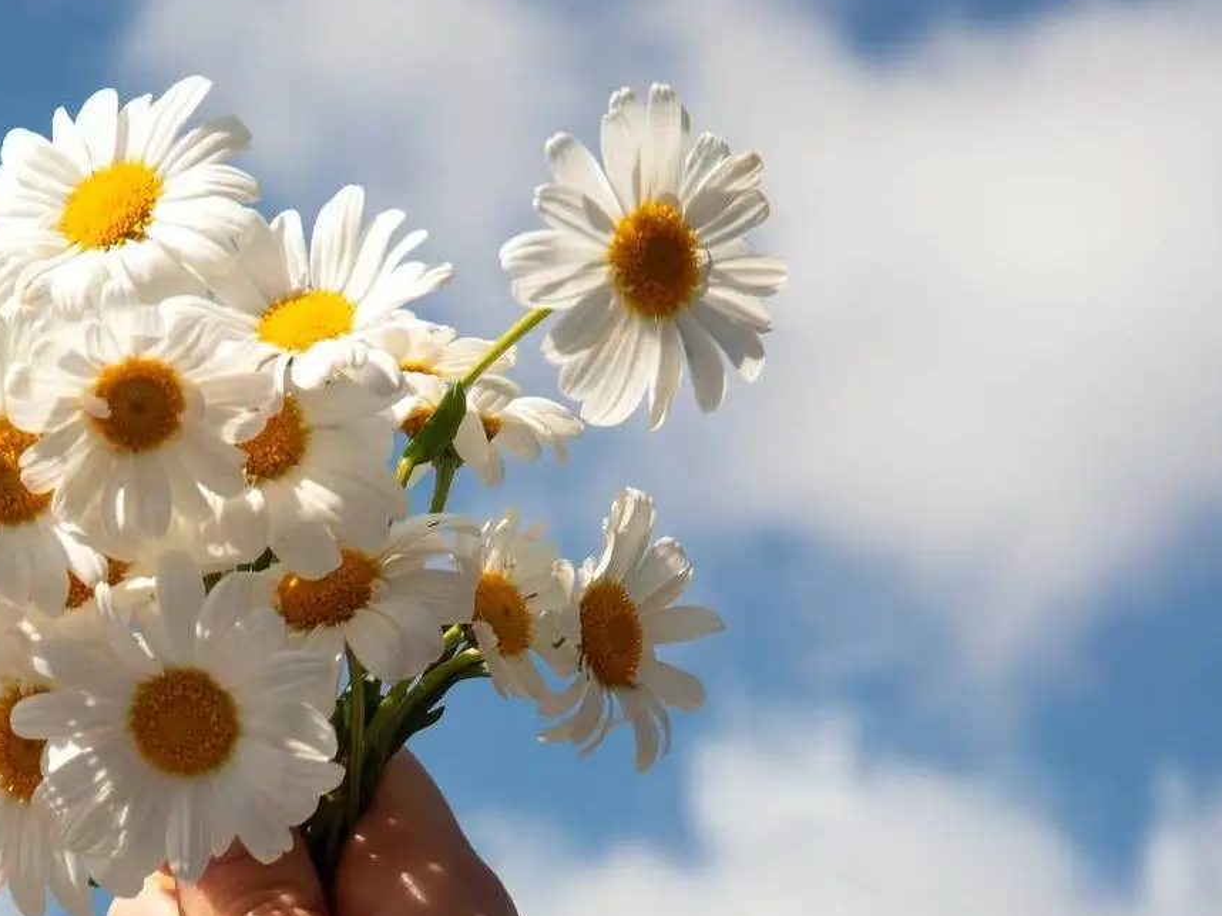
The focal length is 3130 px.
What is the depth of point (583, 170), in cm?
52.7
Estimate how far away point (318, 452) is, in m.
0.502
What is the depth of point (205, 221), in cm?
51.2
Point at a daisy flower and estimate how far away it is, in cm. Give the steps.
Location: (645, 259)
Edge pixels: (650, 89), (650, 423)
Span in pixels = 423 − 89 = 334 px
True span ≈ 5.7 cm
Depth = focal length × true span ÷ span in pixels = 3130 × 5.7 ÷ 334 = 53.4 cm
